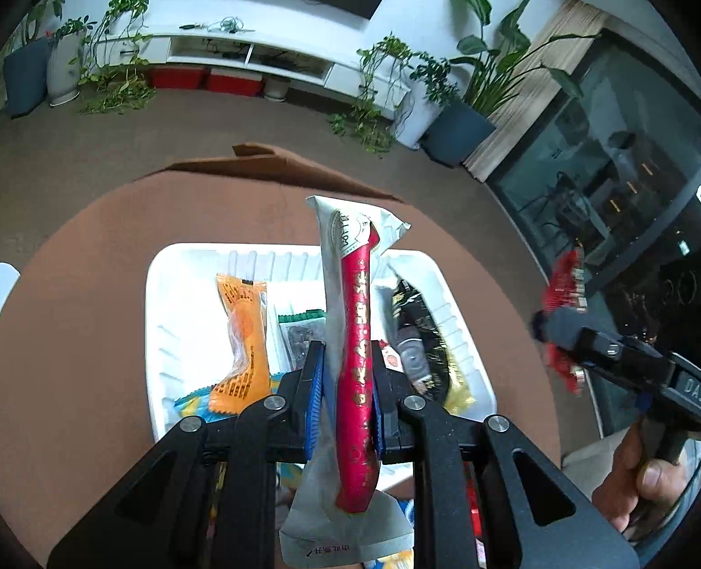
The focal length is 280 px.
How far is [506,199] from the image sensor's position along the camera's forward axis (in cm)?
225.2

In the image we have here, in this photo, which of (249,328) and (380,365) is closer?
(380,365)

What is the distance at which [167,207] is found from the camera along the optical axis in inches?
9.31

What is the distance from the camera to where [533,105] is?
1567 mm

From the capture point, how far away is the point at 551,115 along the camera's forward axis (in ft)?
5.475

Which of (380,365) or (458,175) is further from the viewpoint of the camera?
(458,175)

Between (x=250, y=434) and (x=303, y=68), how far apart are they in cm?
189.7

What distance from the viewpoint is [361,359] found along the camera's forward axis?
9.9 centimetres

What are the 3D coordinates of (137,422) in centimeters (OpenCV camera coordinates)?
(-15.2, 10.0, 13.5)

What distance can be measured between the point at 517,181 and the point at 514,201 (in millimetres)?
206

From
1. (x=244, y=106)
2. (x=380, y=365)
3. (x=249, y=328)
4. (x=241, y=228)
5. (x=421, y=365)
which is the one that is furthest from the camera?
(x=244, y=106)

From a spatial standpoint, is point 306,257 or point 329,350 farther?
point 306,257

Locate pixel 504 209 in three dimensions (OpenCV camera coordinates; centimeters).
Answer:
(144.3, -69.1, 222.5)

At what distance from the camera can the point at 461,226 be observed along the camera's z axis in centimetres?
156.0

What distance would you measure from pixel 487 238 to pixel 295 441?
6.148 feet

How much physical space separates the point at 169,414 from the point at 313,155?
1.339 metres

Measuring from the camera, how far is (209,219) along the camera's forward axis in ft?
0.830

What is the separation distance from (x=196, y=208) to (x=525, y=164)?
281.1cm

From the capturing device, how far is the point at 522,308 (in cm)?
144.9

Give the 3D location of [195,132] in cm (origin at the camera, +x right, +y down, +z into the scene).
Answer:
(-71.5, -70.3, 99.3)

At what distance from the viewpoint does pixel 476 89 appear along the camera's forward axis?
1484 millimetres

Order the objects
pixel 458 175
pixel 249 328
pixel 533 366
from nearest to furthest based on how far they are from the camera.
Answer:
pixel 249 328, pixel 533 366, pixel 458 175

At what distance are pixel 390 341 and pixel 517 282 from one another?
1.702 meters
